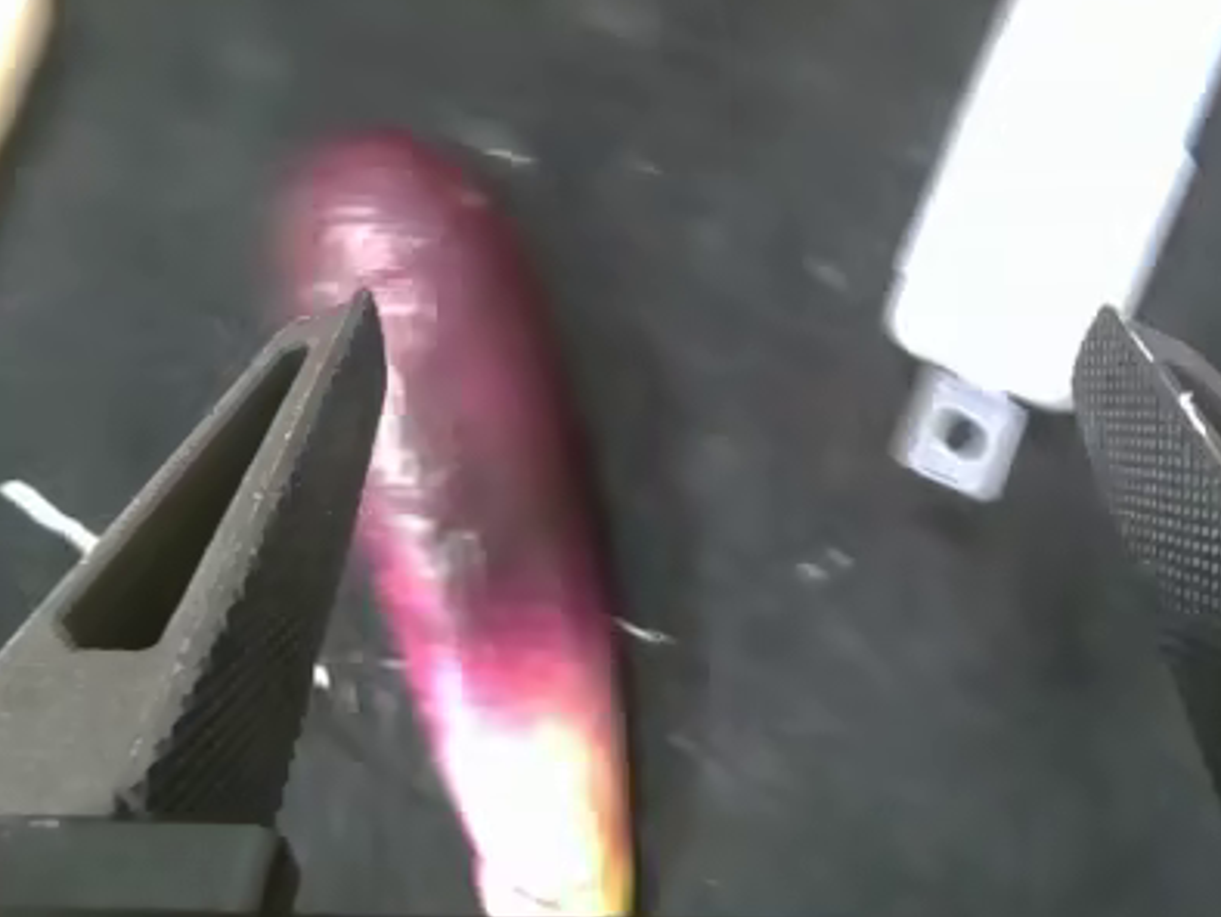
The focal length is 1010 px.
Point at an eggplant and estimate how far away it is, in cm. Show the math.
Position in the image: (478, 531)
Edges: (369, 561), (586, 497)
Span in pixels = √((586 − 369)² + (561 − 497)²) = 226 px
Real span ≈ 3.8 cm
Distance = focal length × real span / span in pixels = 1010 × 3.8 / 226 = 17.0 cm
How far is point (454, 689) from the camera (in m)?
0.167
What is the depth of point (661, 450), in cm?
19.5
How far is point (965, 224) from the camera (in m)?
0.184
